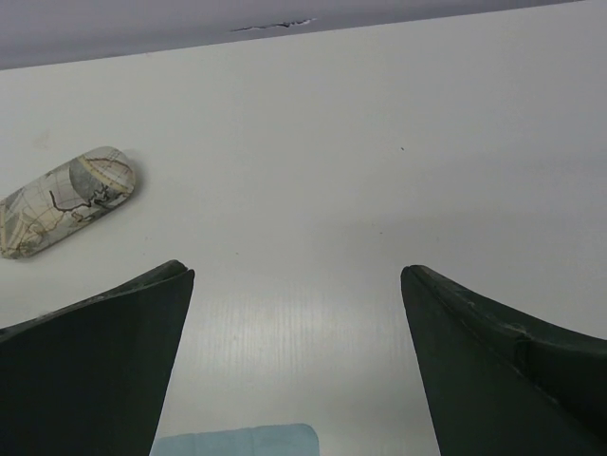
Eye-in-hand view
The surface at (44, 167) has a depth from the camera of 41.7 cm.
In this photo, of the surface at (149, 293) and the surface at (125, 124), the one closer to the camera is the surface at (149, 293).
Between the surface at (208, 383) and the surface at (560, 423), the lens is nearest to the surface at (560, 423).
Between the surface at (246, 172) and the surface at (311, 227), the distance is 9.0 cm.
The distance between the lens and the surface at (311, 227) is 34.3 cm.
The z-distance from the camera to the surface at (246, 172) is 37.3 cm.
